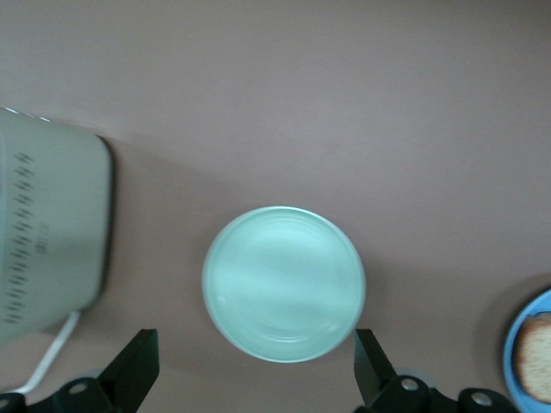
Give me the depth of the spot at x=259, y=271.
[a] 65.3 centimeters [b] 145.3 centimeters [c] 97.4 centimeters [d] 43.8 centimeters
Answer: d
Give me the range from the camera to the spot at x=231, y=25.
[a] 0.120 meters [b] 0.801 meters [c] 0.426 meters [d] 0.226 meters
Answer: c
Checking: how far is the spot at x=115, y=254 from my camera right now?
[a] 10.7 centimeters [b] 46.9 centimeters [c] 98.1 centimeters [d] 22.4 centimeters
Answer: b
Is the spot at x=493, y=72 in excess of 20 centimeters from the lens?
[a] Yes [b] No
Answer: a
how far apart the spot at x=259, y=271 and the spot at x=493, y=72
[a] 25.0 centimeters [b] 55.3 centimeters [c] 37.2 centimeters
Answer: c
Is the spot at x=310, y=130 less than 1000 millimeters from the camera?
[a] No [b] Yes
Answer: b
